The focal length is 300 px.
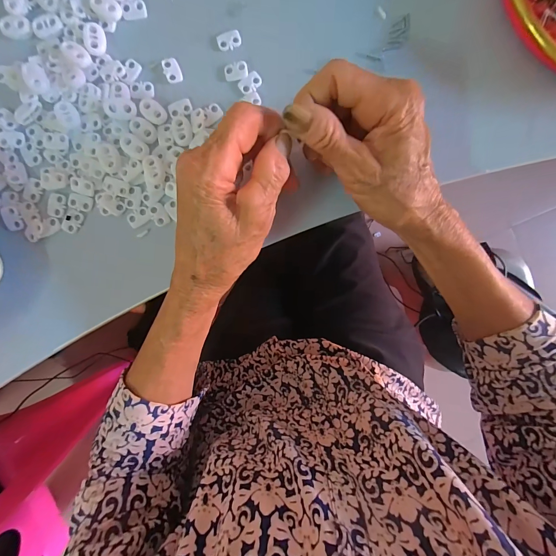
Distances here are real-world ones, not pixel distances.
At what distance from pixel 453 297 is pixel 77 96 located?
327mm

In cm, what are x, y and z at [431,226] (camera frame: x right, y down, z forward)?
(9.9, -3.3, 19.5)

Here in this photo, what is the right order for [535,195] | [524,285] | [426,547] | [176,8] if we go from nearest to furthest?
1. [426,547]
2. [176,8]
3. [524,285]
4. [535,195]

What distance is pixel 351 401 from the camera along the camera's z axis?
292mm

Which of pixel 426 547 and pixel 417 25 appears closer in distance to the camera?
pixel 426 547

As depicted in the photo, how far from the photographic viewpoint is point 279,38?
23.6cm

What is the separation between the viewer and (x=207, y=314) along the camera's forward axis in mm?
221

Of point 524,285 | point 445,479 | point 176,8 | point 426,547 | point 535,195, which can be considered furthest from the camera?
point 535,195

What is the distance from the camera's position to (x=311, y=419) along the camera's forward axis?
292mm

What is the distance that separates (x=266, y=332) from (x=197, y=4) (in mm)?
345

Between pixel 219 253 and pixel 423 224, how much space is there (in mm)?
132

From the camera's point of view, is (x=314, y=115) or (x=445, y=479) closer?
(x=314, y=115)

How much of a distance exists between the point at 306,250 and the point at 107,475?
1.043 ft

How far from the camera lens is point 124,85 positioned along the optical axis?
0.232m

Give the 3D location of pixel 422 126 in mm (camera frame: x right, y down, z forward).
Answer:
(86, -90, 179)

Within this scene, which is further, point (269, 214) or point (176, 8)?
point (176, 8)

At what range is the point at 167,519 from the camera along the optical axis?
23.4 centimetres

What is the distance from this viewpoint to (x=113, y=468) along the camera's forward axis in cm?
24.0

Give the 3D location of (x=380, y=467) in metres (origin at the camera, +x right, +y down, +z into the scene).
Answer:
(0.079, 0.147, 0.233)

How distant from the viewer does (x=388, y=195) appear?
0.184 meters

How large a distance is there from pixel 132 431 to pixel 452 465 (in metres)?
0.253

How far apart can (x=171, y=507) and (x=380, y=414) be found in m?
0.188

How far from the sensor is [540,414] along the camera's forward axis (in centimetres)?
23.4
